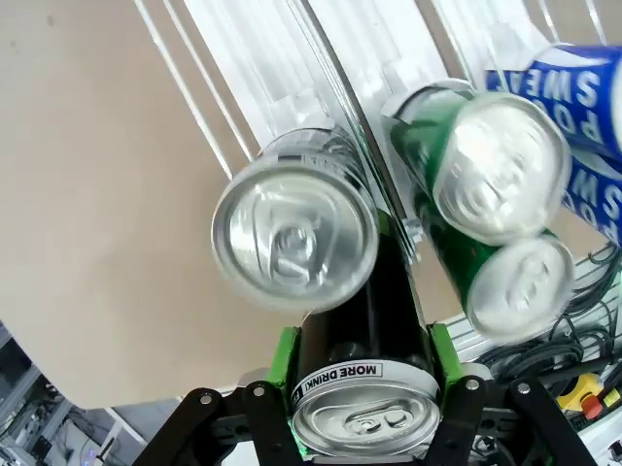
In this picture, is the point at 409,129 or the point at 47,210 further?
the point at 47,210

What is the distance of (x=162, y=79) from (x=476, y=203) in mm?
227

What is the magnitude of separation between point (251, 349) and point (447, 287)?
0.628 feet

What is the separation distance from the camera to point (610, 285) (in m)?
0.410

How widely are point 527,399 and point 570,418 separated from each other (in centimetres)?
78.4

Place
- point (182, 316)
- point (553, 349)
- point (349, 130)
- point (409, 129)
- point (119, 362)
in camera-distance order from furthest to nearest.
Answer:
point (553, 349), point (119, 362), point (182, 316), point (349, 130), point (409, 129)

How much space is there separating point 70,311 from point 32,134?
202 millimetres

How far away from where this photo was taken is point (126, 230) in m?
0.282

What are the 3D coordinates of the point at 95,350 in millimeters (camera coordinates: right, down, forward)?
(-259, 139, 358)

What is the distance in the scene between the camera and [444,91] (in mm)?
137

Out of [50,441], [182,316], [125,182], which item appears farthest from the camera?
[50,441]

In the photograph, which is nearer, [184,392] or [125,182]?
[125,182]

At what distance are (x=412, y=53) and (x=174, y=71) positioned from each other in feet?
0.543

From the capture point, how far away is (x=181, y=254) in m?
0.288

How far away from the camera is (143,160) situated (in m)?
0.254

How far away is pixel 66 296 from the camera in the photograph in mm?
325

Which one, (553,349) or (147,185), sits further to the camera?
(553,349)

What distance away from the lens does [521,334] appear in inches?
5.12

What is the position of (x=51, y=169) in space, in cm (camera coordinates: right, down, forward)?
(-23.8, -6.2, 26.1)

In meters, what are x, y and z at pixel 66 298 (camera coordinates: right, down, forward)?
(-0.273, 0.070, 0.327)

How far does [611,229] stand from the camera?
0.122 meters

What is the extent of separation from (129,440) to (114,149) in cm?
268.8

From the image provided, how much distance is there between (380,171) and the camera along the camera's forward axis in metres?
0.238
